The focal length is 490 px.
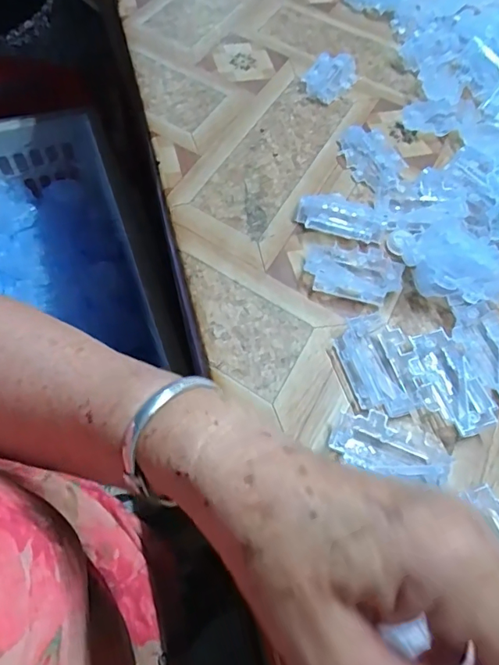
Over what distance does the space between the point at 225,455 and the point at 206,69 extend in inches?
16.45

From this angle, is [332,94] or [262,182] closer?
[262,182]

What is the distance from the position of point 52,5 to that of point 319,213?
675mm

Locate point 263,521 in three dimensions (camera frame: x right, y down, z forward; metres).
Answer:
(0.004, 0.061, 0.159)

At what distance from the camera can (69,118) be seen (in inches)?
33.22

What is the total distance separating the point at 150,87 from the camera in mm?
448

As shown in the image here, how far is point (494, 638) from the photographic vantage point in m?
0.14

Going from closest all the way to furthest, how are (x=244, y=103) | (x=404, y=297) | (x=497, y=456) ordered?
(x=497, y=456) → (x=404, y=297) → (x=244, y=103)

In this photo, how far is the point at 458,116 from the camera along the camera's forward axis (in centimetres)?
44.7

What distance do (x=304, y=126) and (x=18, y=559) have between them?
1.292 ft

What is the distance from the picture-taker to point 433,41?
48.7 centimetres

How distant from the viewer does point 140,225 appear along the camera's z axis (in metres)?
1.30

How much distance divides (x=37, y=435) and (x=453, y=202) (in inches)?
13.35

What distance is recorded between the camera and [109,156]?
3.573ft

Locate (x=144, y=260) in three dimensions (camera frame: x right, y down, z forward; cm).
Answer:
(-29.7, -20.5, 138.4)

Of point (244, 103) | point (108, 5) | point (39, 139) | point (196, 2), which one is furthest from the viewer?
point (39, 139)

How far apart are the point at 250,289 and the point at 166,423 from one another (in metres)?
0.18

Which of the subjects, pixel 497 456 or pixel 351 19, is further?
pixel 351 19

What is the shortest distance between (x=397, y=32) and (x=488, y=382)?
0.40m

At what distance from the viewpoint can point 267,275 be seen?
35.8cm

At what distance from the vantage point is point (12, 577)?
21.0 cm

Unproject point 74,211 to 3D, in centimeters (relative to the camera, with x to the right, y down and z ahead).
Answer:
(-30.4, -21.1, 84.2)

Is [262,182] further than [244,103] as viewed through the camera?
No
